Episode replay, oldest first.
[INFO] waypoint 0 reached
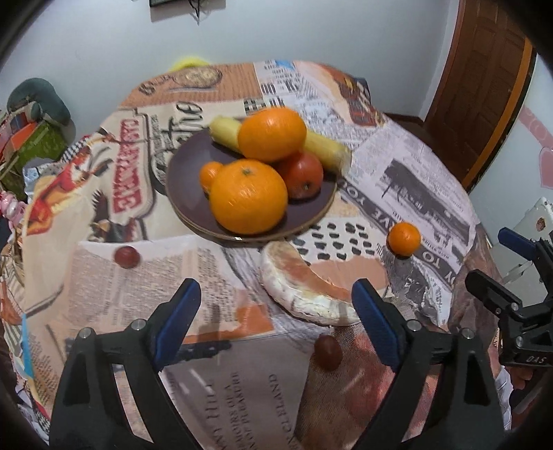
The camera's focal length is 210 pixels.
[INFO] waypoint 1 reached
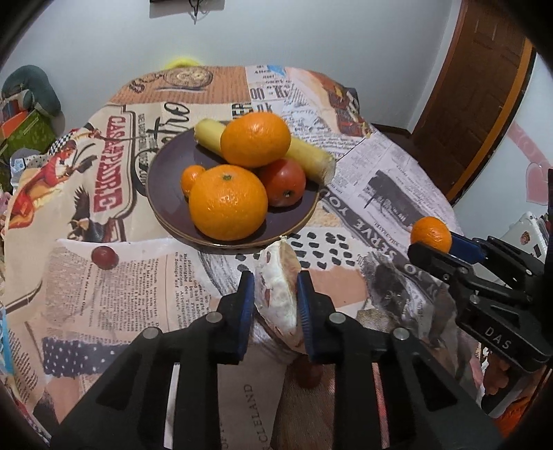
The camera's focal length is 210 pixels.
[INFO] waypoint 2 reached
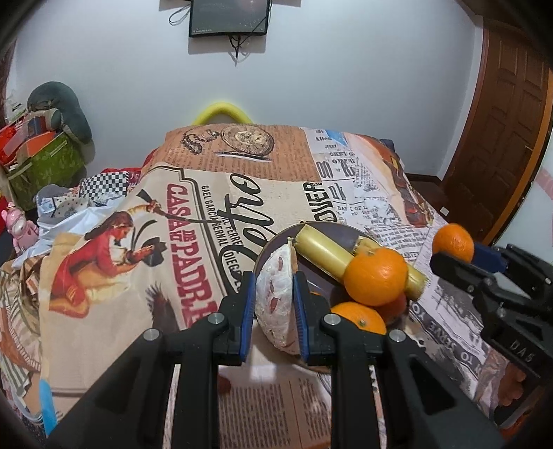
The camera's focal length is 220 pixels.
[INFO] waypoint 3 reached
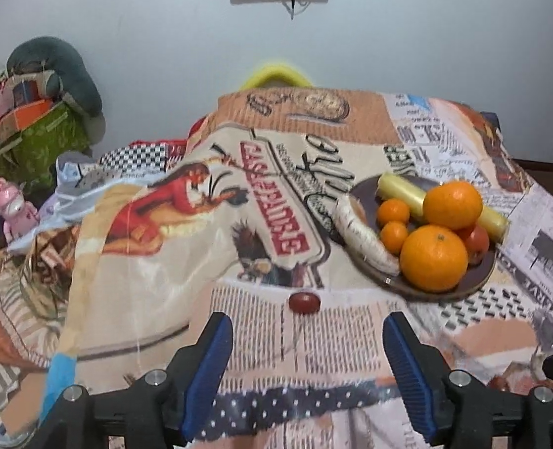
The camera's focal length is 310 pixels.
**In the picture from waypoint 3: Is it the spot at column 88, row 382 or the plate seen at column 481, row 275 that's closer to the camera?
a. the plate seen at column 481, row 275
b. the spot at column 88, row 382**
b. the spot at column 88, row 382

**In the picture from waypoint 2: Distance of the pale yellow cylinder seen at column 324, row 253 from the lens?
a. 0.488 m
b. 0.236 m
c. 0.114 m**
b. 0.236 m

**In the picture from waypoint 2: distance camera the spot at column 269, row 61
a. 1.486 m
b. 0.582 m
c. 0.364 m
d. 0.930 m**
d. 0.930 m

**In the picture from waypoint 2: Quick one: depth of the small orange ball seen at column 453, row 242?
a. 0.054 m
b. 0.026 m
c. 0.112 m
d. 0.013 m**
c. 0.112 m

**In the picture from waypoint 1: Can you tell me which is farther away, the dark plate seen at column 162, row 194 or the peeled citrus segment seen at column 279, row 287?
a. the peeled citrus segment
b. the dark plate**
b. the dark plate

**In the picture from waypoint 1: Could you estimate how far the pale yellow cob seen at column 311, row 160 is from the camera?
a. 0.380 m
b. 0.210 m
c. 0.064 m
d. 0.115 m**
b. 0.210 m

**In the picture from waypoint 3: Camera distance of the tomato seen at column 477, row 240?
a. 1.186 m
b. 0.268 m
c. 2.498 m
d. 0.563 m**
b. 0.268 m

